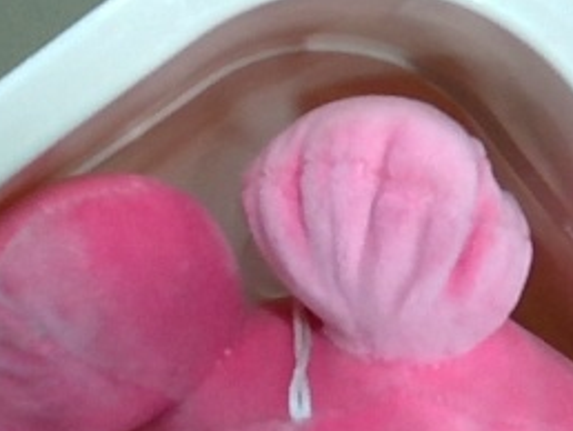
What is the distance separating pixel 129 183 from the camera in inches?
7.10

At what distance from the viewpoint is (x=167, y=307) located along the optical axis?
177mm

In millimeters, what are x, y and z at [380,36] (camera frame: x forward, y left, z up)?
(189, -21, 39)

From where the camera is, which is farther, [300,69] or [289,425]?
[300,69]

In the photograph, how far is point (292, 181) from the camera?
0.175 m

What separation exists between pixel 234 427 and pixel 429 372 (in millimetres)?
42

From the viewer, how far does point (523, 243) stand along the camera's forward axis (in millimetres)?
177

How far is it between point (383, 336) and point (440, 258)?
2.0 centimetres

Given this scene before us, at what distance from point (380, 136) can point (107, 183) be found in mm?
56

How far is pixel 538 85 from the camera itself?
166mm

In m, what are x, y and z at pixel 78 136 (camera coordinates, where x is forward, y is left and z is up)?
(0.157, 0.037, 0.014)

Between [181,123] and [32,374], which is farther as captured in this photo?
[181,123]

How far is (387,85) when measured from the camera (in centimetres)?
20.7

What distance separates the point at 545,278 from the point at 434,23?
3.73 inches

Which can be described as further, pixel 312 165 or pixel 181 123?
pixel 181 123

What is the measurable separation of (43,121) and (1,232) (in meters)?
0.030

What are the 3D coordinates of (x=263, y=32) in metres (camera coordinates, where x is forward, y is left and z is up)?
(0.178, 0.005, 0.037)

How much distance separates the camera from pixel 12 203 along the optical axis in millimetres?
169

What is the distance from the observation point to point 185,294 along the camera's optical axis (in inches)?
7.07

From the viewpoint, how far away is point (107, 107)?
153 mm
